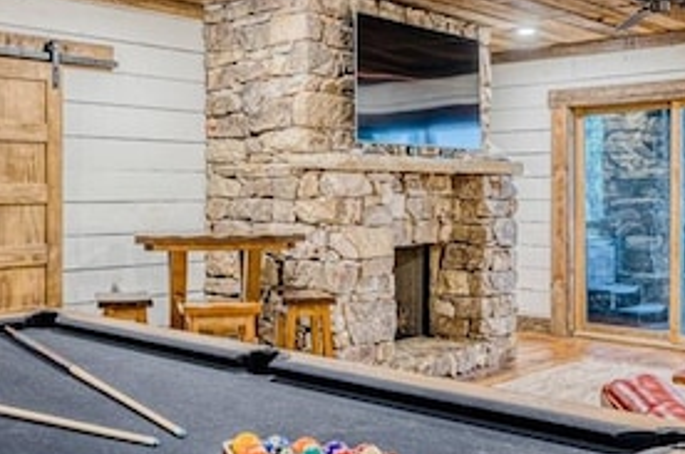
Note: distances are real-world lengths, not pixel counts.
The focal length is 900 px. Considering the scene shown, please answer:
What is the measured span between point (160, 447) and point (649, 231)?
6.50 meters

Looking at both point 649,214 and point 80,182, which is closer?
point 80,182

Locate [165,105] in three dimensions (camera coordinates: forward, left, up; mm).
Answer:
(5442, 1095, 746)

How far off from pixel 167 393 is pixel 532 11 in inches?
189

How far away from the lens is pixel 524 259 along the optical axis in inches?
310

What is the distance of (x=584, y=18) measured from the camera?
6468 millimetres

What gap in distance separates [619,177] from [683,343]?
144cm

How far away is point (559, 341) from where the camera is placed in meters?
7.50

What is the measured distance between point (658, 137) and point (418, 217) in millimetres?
2391

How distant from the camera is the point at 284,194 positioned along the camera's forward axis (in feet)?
17.0

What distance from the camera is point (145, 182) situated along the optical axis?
5.36m

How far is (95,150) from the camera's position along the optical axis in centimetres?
511

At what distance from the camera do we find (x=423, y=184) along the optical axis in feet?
20.3

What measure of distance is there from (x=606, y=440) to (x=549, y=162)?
633 centimetres

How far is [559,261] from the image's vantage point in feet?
25.2

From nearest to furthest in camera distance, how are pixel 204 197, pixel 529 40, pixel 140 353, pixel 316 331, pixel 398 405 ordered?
pixel 398 405, pixel 140 353, pixel 316 331, pixel 204 197, pixel 529 40

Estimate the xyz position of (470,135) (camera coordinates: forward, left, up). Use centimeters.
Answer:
(620, -86, 62)

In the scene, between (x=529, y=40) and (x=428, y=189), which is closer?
(x=428, y=189)

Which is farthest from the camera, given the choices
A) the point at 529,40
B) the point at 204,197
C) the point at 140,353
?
the point at 529,40

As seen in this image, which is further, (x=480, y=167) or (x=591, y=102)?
(x=591, y=102)

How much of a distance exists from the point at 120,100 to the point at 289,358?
338cm

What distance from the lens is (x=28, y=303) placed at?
486cm

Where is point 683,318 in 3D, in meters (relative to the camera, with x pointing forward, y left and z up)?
(7.23, -2.65, -0.72)
